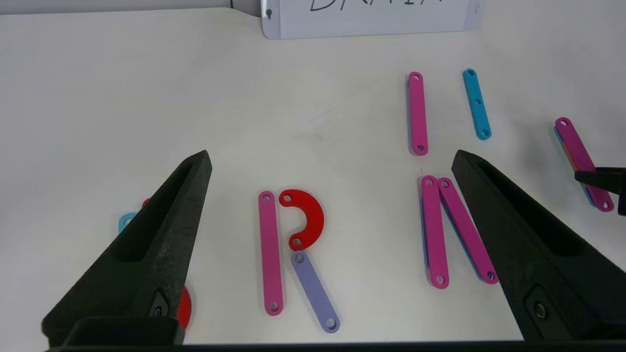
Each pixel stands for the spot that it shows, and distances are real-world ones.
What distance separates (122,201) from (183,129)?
10.6 cm

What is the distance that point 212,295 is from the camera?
31.3 cm

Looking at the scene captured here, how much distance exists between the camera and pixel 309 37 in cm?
46.9

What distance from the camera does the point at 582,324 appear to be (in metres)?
0.07

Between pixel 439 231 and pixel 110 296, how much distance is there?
0.35 meters

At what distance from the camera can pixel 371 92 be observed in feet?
1.45

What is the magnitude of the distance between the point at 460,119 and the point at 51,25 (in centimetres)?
57.5

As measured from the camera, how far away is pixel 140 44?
1.398 ft

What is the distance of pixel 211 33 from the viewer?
0.45 m

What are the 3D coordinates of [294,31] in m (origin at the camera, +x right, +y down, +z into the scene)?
(-0.023, -0.209, 0.461)

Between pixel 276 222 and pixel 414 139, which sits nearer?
pixel 276 222

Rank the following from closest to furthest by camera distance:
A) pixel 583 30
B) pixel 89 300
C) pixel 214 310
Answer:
pixel 89 300, pixel 214 310, pixel 583 30

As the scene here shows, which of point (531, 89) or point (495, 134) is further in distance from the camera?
point (531, 89)

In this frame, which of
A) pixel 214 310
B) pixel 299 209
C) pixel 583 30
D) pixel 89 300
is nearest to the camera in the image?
pixel 89 300

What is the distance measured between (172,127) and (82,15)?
0.747 feet

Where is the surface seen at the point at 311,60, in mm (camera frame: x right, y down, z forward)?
(2, -162, 452)

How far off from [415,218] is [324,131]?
0.15 m

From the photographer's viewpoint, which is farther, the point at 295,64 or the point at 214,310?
the point at 295,64

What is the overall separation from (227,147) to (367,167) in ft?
0.57

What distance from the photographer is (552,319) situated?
0.246 feet

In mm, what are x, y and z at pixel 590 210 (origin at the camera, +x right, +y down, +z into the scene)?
(367, 48, 408)

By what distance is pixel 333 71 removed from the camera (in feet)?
1.47

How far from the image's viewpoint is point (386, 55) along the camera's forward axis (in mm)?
474
